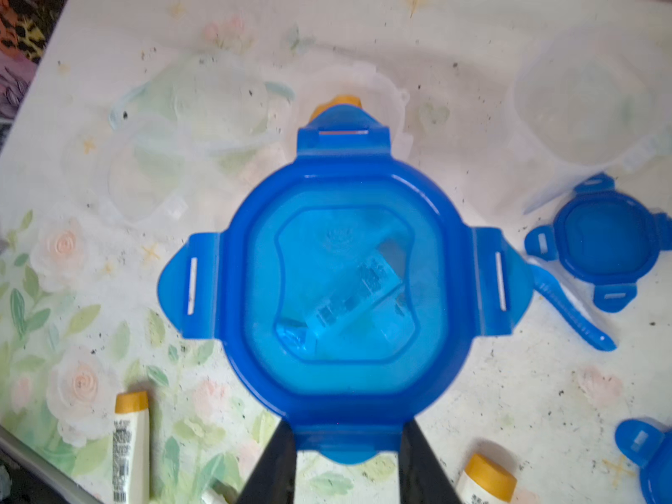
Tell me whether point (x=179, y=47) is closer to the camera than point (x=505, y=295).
nope
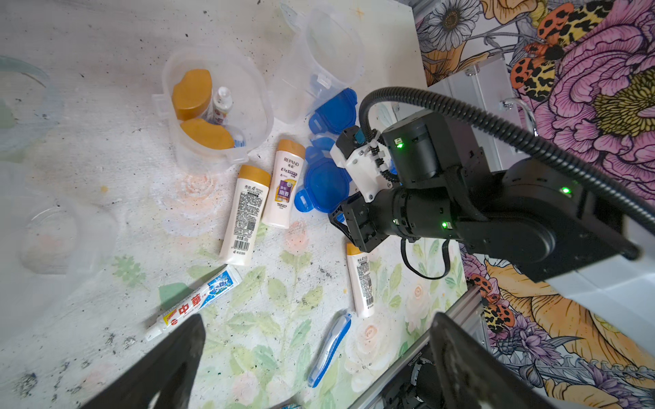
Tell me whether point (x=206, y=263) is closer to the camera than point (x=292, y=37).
yep
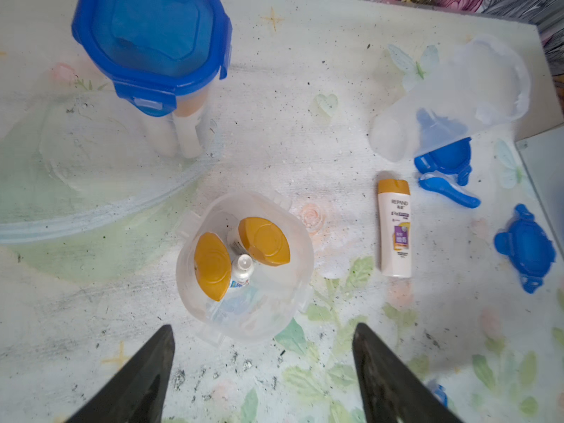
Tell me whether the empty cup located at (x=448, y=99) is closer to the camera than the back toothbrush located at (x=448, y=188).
yep
